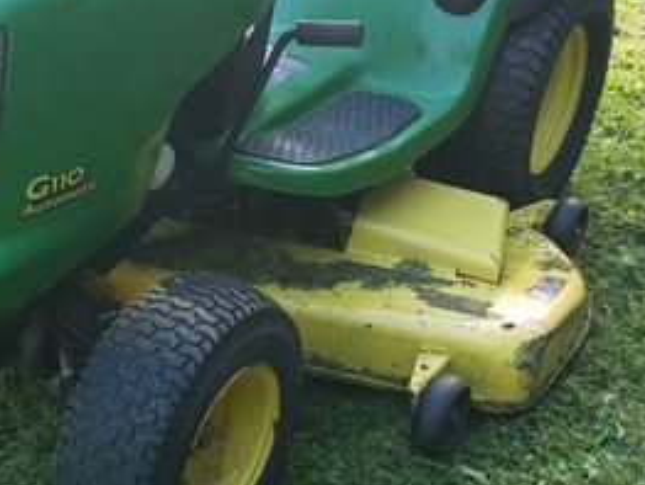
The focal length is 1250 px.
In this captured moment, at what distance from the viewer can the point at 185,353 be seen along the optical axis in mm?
1831

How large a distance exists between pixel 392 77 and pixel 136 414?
1.15 meters

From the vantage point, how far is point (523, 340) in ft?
7.55

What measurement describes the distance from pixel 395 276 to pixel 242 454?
50cm

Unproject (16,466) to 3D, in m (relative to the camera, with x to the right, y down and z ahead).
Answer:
(-0.54, 0.40, 2.23)

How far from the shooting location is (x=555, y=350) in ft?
7.88

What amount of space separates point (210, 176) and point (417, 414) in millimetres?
563

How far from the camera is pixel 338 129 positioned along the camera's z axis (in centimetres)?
248

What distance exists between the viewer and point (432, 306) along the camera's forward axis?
2.36 m

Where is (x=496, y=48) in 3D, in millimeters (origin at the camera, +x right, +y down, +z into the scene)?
(382, -428, 2740)

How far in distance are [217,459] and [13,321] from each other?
16.5 inches

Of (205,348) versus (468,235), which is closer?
(205,348)

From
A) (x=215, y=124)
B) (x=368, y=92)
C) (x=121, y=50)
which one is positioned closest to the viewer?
(x=121, y=50)

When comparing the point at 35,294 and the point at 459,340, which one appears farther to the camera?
the point at 459,340

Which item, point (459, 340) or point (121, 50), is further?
point (459, 340)

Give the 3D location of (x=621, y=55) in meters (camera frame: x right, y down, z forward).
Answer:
(0.96, -0.60, 4.00)

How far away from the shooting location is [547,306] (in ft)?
7.86

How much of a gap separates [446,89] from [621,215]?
75 centimetres

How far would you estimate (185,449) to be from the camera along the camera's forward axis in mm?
1827

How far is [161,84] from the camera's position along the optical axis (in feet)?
6.20

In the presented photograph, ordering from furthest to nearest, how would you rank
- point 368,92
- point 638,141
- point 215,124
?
point 638,141 > point 368,92 > point 215,124

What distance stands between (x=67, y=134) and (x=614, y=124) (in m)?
2.20

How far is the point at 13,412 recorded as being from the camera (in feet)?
7.72
